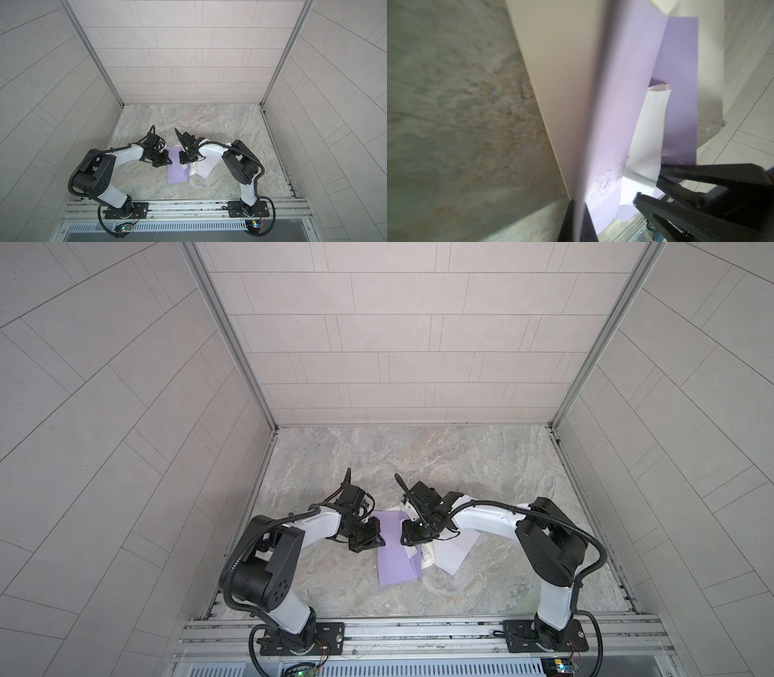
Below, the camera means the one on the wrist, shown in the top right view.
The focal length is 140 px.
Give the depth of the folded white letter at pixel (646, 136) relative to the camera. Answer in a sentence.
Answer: The depth of the folded white letter at pixel (646, 136) is 10.6 centimetres.
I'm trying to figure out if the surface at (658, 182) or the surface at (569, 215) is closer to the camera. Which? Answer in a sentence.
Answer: In the depth comparison of the surface at (658, 182) and the surface at (569, 215), the closer one is the surface at (569, 215).
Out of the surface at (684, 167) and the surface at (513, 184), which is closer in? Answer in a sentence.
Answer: The surface at (684, 167) and the surface at (513, 184) differ in depth, and the closer of them is the surface at (513, 184).
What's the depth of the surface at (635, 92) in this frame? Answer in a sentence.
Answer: The scene depth at the surface at (635, 92) is 8.3 centimetres.
